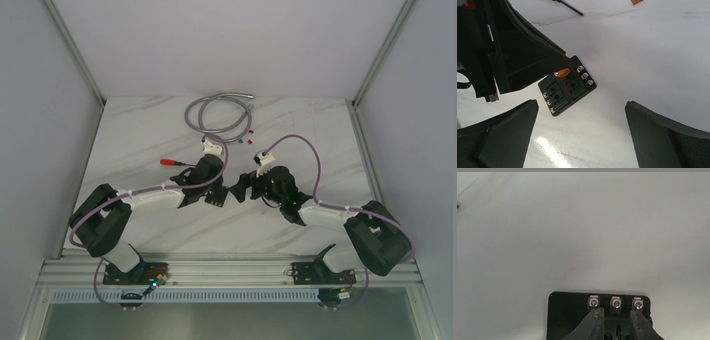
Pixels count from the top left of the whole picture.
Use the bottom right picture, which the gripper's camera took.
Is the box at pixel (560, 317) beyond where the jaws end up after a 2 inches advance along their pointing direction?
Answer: No.
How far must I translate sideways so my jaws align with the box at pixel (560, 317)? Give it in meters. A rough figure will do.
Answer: 0.03 meters left.
